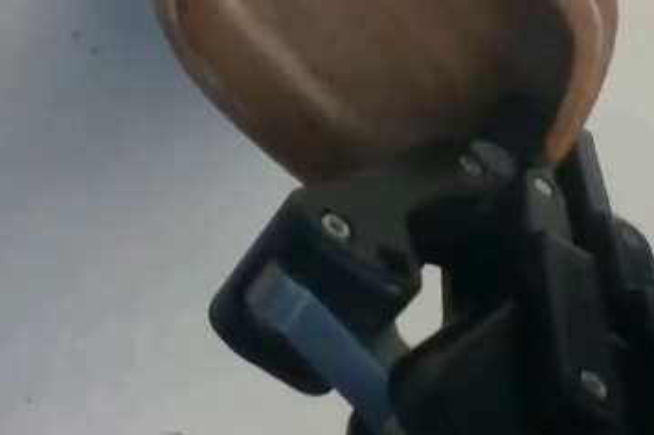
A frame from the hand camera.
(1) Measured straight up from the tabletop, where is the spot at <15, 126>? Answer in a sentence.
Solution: It's 0.0 cm up.
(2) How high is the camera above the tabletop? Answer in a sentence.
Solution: It's 24.6 cm up.
